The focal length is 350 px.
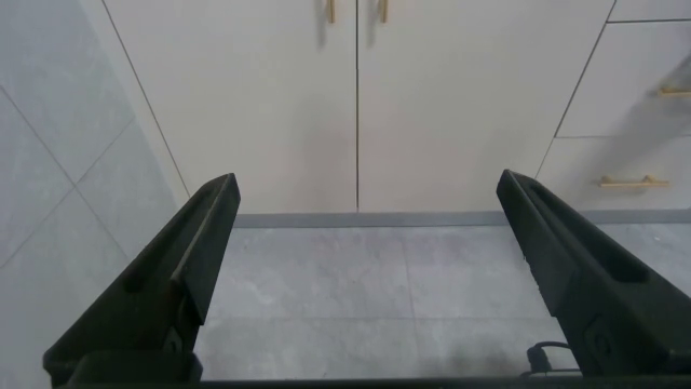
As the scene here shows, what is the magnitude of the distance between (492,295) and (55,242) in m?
0.84

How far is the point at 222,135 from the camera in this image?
70.6cm

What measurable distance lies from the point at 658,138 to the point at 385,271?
0.65m

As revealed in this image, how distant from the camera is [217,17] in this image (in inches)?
21.59

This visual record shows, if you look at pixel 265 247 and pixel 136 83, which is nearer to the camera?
pixel 136 83

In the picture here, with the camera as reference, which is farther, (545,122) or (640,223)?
(640,223)

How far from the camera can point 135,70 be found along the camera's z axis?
1.997ft

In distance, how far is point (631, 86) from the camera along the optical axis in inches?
24.91

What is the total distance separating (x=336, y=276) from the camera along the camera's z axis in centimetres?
85.7

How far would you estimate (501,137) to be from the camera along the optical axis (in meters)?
0.71

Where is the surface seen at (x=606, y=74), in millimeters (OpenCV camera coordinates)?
(477, -228, 614)

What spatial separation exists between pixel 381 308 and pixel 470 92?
492 millimetres

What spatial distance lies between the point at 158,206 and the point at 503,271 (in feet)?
2.69

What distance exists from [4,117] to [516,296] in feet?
3.16

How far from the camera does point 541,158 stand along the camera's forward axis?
2.461 ft

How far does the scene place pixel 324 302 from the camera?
0.80 m

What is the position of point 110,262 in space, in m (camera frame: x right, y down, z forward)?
(-0.406, 0.108, 0.608)

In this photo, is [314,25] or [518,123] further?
[518,123]

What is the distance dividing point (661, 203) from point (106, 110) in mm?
1251

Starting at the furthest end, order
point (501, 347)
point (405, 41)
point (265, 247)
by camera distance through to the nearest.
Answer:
point (265, 247)
point (501, 347)
point (405, 41)

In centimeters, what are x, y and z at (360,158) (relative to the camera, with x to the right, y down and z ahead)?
(3.9, -9.1, 75.0)

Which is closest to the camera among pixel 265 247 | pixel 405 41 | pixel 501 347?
pixel 405 41

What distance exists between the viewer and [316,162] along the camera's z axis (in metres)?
0.76
